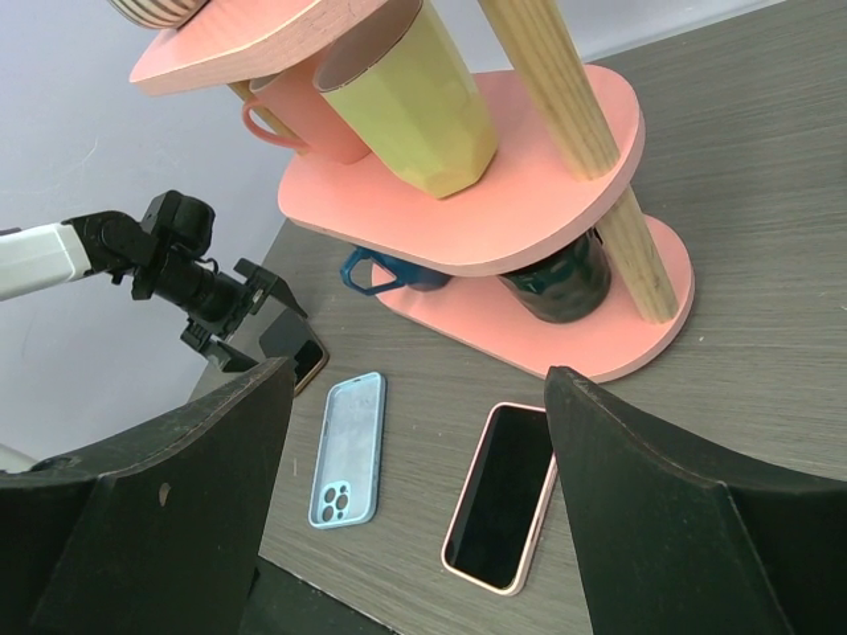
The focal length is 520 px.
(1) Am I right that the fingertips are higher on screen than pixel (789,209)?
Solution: Nope.
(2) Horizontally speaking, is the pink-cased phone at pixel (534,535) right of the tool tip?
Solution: Yep.
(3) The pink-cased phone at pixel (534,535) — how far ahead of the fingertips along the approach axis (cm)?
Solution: About 4.5 cm.
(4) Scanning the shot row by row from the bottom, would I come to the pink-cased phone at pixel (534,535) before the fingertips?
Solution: Yep.
